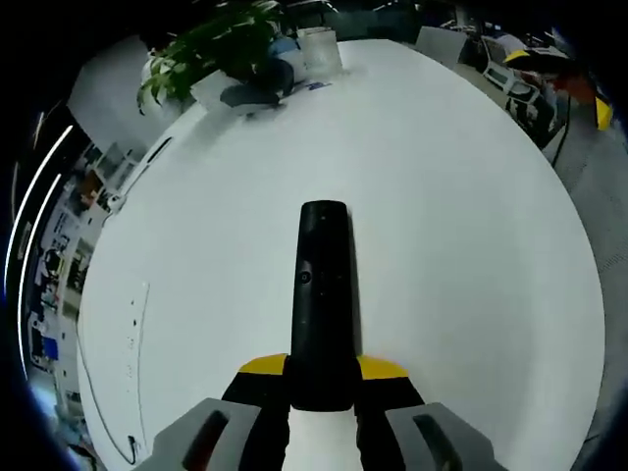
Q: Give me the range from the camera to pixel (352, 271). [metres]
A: 0.158 metres
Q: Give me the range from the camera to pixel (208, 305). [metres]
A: 0.174 metres
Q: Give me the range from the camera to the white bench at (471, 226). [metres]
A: 0.149 metres
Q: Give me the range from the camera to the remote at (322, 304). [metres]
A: 0.120 metres
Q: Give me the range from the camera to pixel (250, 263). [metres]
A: 0.182 metres
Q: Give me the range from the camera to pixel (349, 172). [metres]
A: 0.203 metres
